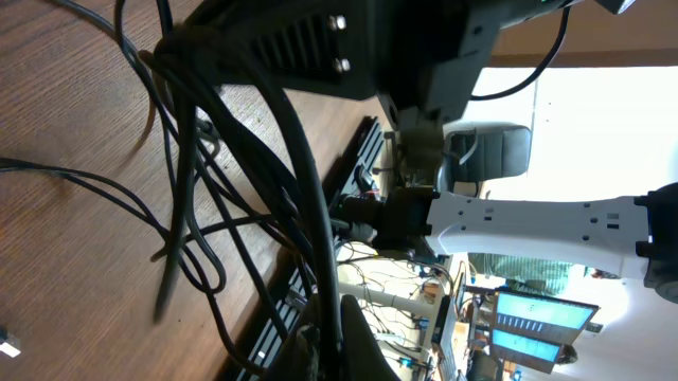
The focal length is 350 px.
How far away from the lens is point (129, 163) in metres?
0.257

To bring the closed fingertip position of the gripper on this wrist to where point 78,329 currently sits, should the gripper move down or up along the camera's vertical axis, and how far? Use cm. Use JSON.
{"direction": "down", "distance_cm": 6.4}

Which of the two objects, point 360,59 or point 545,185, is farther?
point 545,185

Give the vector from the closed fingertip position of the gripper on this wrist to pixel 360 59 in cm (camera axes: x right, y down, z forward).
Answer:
(0.9, -8.1, 2.8)

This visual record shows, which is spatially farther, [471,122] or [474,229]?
[471,122]

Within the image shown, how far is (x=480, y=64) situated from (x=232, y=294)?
0.340 meters

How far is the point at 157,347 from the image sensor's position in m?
0.296

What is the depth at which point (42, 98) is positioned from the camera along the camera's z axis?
0.207m

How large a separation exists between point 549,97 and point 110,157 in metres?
2.680

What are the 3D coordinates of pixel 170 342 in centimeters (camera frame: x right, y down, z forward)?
(-15.2, 13.6, 30.6)

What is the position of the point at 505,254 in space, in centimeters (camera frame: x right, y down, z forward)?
(18.2, 7.0, 37.5)

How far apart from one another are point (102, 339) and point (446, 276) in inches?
54.27

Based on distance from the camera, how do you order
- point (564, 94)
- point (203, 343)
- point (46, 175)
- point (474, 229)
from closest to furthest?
point (46, 175) < point (203, 343) < point (474, 229) < point (564, 94)

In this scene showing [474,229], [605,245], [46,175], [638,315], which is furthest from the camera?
[638,315]

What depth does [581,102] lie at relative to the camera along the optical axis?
2248mm

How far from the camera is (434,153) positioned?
8.691ft

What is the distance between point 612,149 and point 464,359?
176.6 centimetres

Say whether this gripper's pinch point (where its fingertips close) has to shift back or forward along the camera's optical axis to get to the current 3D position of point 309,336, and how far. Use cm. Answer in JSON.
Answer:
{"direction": "back", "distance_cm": 2.7}

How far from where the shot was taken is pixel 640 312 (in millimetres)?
2586

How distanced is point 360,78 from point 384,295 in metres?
1.596

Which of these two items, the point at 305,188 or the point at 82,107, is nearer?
the point at 305,188

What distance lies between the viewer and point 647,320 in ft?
8.503

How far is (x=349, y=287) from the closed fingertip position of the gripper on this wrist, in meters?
1.698

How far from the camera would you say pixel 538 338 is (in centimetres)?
165.1

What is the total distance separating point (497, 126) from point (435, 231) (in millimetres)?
2464

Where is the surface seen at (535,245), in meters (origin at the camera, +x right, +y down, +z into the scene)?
(0.197, 0.054, 0.344)

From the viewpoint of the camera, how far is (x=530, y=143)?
2.531 meters
